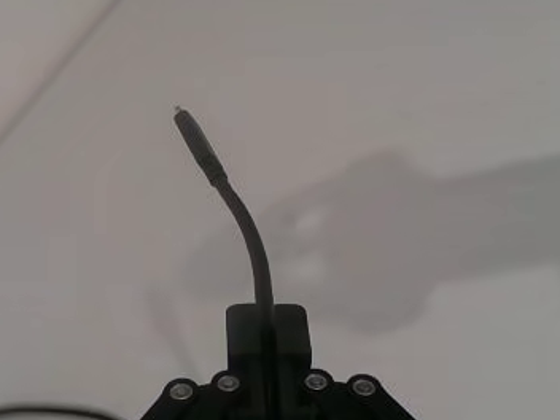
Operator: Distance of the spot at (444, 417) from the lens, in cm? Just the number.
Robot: 24.8
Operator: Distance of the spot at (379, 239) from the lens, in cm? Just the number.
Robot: 32.8
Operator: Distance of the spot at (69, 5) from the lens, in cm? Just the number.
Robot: 59.8
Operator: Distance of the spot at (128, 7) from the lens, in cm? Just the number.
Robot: 63.6
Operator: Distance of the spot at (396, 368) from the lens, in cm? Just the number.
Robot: 26.9
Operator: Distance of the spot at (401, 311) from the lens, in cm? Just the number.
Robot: 29.1
